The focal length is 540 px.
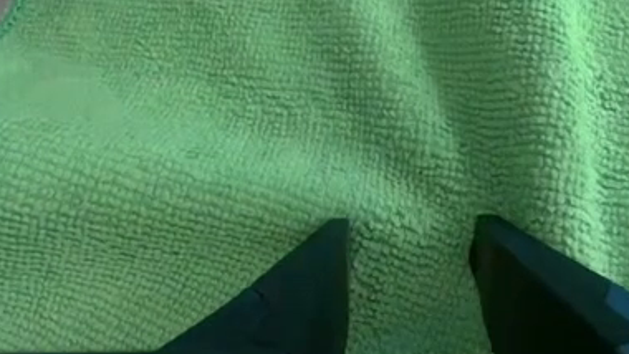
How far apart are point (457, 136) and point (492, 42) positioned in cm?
2.2

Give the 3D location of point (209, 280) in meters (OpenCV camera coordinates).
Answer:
(-0.021, 0.021, 0.115)

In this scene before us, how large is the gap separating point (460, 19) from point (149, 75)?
7.5cm

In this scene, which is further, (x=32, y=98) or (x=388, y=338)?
(x=32, y=98)

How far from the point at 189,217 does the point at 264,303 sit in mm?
50

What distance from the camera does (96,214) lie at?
0.396 feet

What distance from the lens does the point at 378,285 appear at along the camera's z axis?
0.354 feet

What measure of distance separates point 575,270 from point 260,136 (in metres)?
0.071

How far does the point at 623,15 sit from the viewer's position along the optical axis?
0.113m

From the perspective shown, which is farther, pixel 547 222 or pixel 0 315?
pixel 0 315

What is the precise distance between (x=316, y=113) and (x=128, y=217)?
0.046 metres

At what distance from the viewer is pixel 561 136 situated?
104mm

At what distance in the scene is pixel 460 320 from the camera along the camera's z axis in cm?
10.4

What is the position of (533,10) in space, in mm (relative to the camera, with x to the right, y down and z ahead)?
(47, -35, 109)

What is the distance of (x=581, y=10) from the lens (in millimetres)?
113

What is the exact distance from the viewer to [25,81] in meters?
0.137

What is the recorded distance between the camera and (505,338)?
0.286ft

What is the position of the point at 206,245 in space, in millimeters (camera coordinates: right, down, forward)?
(-22, 14, 116)

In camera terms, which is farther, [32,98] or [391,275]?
[32,98]

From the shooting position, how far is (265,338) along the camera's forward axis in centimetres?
6.3

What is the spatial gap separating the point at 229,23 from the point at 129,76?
0.090 feet
